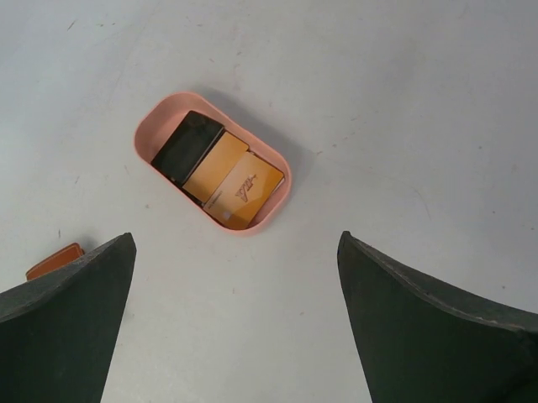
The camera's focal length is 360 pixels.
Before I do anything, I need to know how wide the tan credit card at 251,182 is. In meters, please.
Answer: 0.053m.
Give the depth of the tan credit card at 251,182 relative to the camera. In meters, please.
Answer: 0.414m.
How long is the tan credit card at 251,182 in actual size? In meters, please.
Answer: 0.086m.
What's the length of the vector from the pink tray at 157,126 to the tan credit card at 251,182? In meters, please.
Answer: 0.136m.
